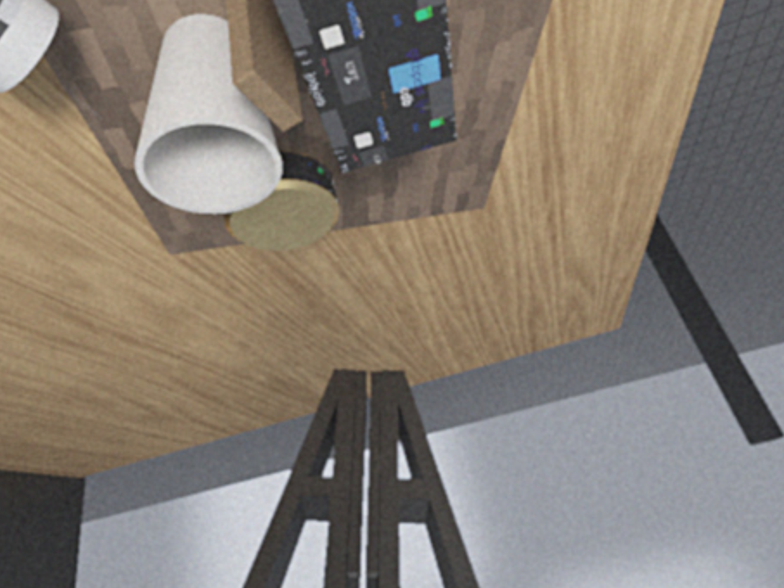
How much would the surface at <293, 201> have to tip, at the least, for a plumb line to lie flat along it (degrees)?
90 degrees
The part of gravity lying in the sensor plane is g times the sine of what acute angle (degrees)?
64 degrees
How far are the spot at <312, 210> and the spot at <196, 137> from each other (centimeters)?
10.9 cm
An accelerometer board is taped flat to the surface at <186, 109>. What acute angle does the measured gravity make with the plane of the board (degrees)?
6 degrees
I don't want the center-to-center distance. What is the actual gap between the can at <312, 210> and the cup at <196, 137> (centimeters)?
5.5 cm
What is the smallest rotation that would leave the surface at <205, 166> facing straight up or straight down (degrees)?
83 degrees
